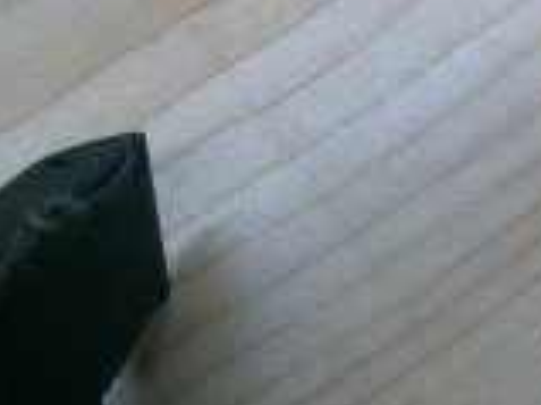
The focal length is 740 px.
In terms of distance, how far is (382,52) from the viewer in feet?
0.36

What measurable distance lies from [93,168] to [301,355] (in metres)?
0.04

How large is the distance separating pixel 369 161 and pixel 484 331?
0.095ft

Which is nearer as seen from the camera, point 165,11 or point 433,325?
point 433,325

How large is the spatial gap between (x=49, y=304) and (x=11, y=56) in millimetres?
62

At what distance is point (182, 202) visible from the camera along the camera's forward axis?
109 millimetres

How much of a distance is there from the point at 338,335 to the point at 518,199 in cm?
3.1

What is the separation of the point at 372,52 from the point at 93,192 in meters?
0.05

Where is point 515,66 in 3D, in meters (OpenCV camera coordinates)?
(0.037, -0.021, 0.106)

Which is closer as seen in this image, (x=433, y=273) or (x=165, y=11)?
(x=433, y=273)

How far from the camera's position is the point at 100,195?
8.2cm

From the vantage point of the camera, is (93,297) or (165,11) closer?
(93,297)

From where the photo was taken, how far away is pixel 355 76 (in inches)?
4.36

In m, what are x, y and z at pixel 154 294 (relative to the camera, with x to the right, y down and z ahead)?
(-0.014, 0.011, 0.098)

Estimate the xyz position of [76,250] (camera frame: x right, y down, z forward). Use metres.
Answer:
(-0.018, 0.005, 0.078)

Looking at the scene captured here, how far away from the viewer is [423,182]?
10.2cm

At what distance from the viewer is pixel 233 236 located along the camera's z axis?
105 millimetres

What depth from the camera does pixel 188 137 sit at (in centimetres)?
11.2

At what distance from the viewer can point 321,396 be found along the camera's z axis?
0.10 metres

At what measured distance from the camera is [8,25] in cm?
12.6
